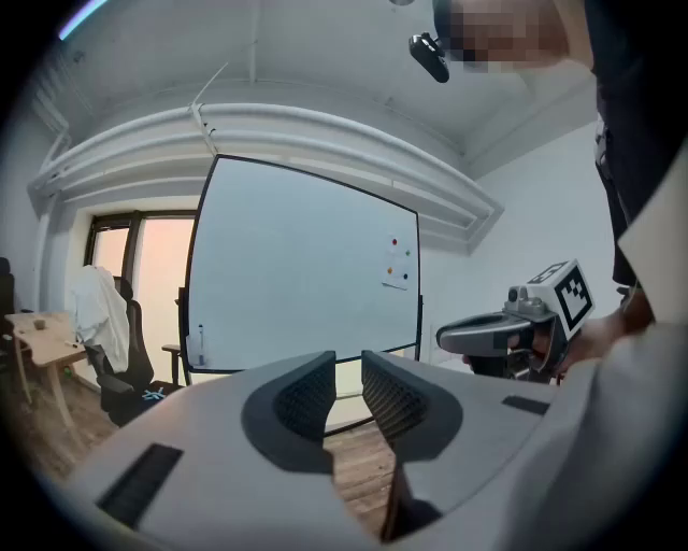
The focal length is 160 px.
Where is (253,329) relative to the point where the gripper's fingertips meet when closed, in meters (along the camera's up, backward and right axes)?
(-0.159, -0.436, -0.361)

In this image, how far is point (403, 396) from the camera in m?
0.060

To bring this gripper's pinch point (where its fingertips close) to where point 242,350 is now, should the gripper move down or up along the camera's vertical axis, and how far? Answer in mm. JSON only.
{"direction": "down", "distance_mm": 236}

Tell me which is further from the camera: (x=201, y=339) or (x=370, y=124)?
(x=370, y=124)

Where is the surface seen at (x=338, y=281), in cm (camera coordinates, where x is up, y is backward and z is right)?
(-3.5, -72.7, -3.8)

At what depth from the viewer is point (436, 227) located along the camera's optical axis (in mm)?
1537

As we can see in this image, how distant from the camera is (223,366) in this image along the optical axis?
47.5 centimetres

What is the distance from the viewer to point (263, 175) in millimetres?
595

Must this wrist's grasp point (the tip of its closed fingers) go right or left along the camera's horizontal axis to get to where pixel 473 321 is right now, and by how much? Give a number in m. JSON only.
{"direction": "right", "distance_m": 0.147}

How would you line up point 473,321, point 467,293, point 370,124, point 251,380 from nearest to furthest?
point 251,380, point 473,321, point 370,124, point 467,293

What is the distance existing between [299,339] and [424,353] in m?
1.221

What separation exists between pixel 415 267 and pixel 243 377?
1038 millimetres

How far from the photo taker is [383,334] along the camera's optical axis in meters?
0.825

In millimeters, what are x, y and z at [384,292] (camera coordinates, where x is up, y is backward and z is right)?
(-98, -846, 201)

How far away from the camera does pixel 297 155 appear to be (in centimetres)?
90.2

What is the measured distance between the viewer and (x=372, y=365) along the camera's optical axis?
0.091 meters

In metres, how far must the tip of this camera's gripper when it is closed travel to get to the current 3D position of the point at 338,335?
0.640

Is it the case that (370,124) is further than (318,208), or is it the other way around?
(370,124)

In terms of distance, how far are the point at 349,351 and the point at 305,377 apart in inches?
28.51

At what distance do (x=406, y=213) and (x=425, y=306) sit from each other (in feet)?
2.820

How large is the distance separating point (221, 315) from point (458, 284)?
2.014 metres

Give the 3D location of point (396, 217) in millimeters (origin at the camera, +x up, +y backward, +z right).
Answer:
(339, -933, 301)

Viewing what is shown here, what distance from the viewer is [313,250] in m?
0.684

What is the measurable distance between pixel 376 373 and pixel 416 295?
0.979 m

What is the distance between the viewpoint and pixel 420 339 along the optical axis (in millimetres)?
966

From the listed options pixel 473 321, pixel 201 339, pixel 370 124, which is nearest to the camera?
pixel 473 321

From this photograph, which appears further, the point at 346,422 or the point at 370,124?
the point at 370,124
